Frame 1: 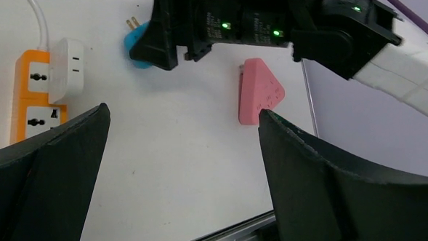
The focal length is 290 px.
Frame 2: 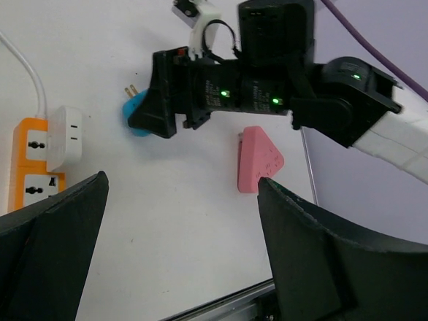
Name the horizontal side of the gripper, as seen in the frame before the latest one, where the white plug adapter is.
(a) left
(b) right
a

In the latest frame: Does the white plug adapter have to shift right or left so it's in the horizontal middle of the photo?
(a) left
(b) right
b

